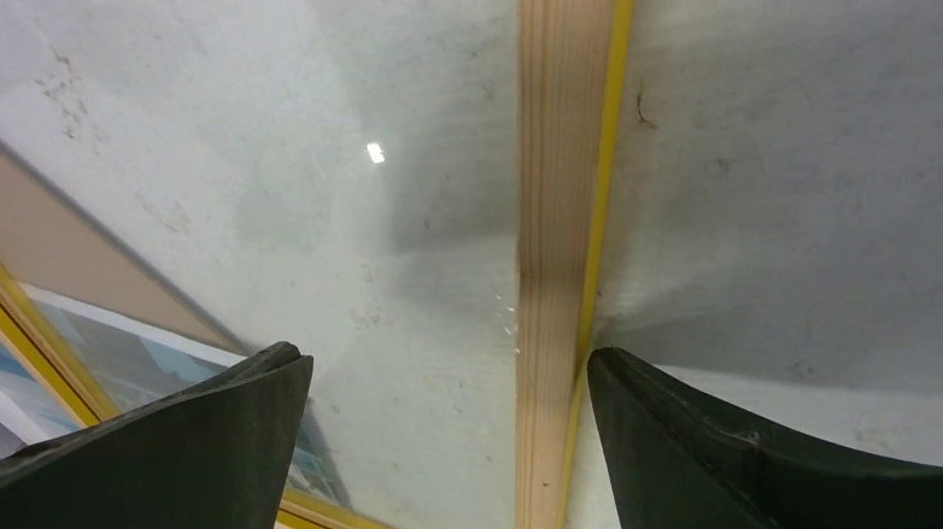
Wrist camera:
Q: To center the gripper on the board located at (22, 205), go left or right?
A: left
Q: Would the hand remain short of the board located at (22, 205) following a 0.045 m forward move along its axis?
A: yes
